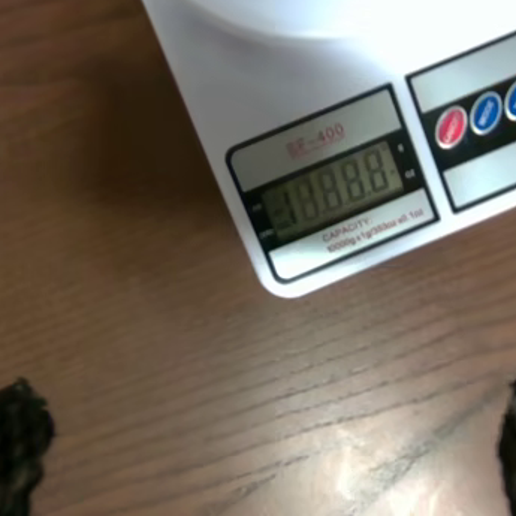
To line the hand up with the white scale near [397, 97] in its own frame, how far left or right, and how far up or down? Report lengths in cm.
4.4 cm to the right and 4.3 cm up.

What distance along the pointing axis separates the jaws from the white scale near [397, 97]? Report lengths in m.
0.116 m.

